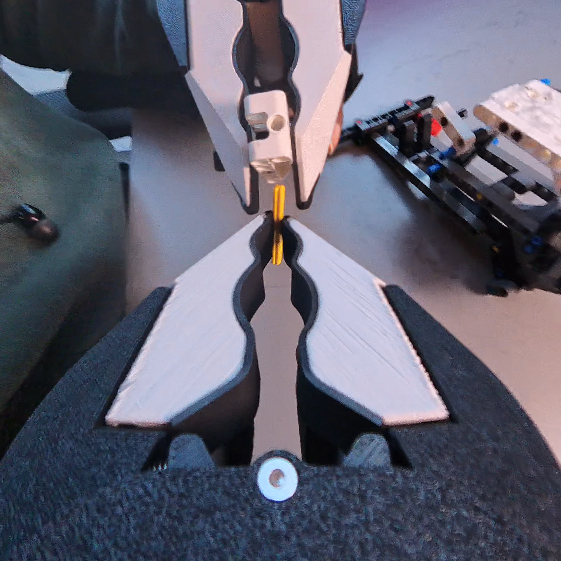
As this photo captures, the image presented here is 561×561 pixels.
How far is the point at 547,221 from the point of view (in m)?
0.162

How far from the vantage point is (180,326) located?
84 mm

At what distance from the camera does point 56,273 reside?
0.550 ft

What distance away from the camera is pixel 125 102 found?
294 millimetres

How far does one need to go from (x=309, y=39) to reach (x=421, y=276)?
15.1cm

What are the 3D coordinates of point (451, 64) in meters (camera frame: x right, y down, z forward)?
(0.162, -0.206, 0.318)

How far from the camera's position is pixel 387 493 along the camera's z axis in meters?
0.053

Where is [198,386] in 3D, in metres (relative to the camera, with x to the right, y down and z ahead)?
(-0.016, 0.020, 0.071)

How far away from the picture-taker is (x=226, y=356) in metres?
0.077

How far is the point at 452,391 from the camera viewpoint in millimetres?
71

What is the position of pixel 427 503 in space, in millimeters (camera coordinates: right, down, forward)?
(20, 31, 52)

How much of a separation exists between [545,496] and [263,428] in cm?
14.6

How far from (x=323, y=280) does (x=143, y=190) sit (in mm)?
205

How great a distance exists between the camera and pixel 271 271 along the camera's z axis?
0.743ft

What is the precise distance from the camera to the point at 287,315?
21.4 cm
